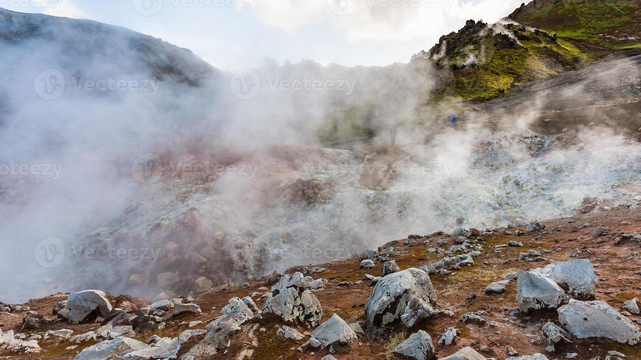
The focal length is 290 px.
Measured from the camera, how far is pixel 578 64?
48938 mm

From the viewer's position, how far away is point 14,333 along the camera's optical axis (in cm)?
827

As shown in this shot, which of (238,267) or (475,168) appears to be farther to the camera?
(475,168)

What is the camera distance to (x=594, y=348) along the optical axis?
4.11 meters

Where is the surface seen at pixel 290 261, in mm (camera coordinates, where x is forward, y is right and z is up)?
(18203, -1869, -5111)

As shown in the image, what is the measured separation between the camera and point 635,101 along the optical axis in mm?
23219

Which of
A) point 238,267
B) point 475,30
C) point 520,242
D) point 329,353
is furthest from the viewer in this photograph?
point 475,30

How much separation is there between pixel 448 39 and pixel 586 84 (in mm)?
41523

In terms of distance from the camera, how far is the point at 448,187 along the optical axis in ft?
65.6

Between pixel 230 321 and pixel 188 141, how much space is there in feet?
89.0

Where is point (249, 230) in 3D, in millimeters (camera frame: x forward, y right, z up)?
(20188, -4938, -3544)

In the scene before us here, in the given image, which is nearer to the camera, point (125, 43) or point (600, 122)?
point (600, 122)

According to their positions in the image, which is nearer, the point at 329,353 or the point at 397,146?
the point at 329,353

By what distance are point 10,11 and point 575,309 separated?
63897 mm

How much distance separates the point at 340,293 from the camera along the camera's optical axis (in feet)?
30.3

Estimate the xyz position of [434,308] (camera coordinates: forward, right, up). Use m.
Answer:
(6.24, 2.45, -2.77)

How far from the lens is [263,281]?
45.4 feet

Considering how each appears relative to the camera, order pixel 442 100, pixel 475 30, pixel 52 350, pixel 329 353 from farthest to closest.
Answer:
pixel 475 30
pixel 442 100
pixel 52 350
pixel 329 353

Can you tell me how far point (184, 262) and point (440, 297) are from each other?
15512 millimetres

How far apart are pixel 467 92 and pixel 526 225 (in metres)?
37.2

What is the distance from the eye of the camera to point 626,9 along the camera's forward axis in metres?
70.1

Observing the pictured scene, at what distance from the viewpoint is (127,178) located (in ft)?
82.6

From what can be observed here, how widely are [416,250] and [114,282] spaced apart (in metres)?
17.5
